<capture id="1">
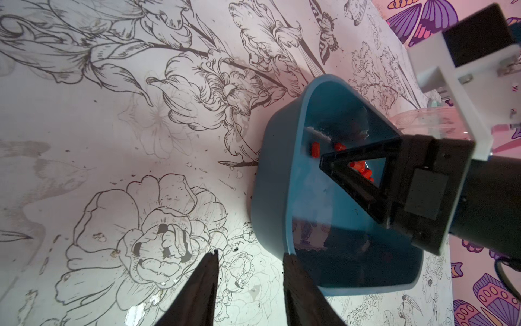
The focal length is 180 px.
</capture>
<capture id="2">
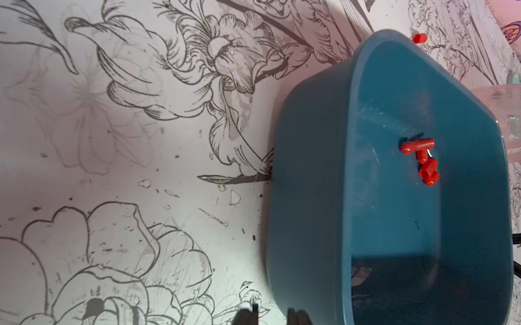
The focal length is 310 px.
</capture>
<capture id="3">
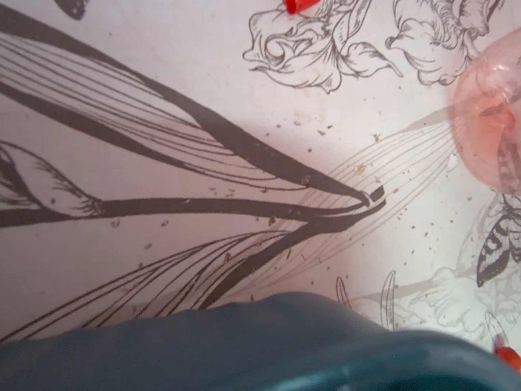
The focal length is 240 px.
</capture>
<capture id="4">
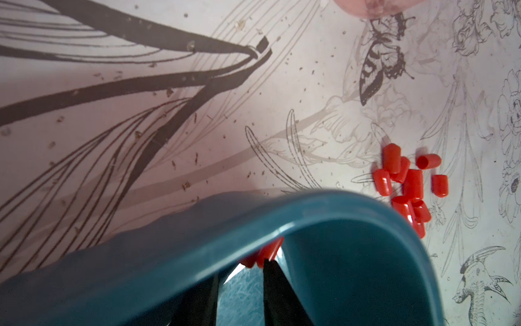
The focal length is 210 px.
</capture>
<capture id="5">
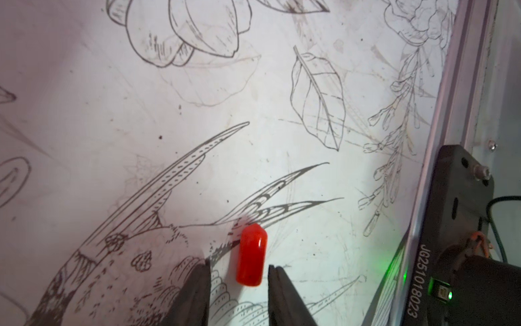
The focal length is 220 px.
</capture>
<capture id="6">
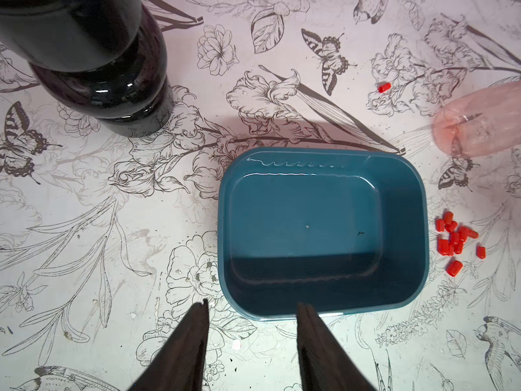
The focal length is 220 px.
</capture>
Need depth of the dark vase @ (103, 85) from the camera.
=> About 16.7 cm.
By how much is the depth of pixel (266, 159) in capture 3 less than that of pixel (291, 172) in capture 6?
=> 19.4 cm.
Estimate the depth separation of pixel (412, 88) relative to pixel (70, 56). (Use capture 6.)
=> About 22.9 cm.
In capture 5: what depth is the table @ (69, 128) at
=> About 7.3 cm.
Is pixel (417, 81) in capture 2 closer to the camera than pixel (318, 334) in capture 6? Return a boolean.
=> False
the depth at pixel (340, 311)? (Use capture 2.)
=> About 12.0 cm.
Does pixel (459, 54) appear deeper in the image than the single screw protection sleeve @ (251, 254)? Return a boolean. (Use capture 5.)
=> True
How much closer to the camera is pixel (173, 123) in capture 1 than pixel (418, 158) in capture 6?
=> 20.2 cm.
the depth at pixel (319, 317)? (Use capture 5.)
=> About 13.2 cm.
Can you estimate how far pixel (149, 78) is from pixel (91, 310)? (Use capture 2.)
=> About 9.4 cm.
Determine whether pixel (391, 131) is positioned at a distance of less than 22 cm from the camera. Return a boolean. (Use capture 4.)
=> True
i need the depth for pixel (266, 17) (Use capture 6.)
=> About 31.0 cm.
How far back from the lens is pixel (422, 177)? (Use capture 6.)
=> About 35.2 cm.
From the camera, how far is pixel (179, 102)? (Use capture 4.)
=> About 9.1 cm.
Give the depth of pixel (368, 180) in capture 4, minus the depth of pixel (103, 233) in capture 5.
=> 7.6 cm.
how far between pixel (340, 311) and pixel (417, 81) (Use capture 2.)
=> About 14.6 cm.
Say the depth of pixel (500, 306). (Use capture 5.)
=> About 14.6 cm.
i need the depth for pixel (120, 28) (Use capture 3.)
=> About 9.2 cm.
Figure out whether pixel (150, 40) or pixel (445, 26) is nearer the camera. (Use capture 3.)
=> Pixel (150, 40).
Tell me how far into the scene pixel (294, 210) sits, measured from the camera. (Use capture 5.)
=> About 12.4 cm.
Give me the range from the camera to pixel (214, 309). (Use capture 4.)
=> About 7.6 cm.
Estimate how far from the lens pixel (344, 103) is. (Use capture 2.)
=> About 13.2 cm.
